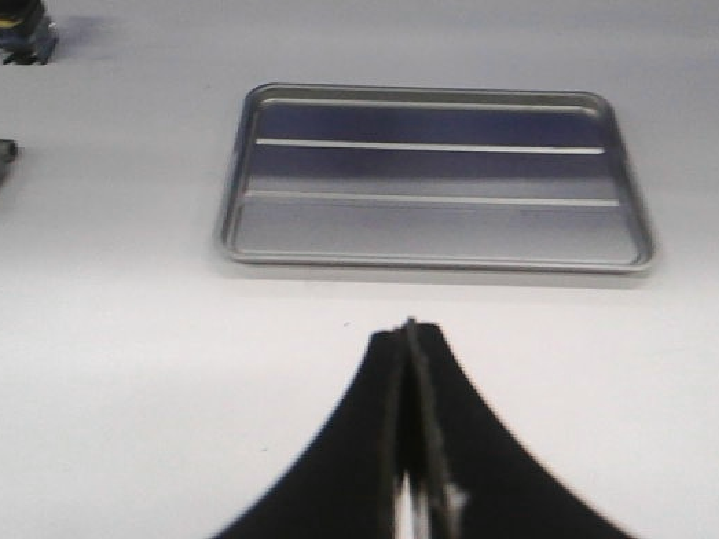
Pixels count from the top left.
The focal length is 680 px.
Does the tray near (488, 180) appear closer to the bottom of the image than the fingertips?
No.

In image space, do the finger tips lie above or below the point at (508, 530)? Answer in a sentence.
The finger tips appear above the point at (508, 530) in the image.

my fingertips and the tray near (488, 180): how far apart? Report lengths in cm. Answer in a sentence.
The fingertips are 29.3 centimeters from the tray.

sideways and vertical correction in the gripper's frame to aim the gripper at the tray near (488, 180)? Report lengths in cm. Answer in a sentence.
It's 5.1 centimeters right and 6.3 centimeters down in the gripper's frame.

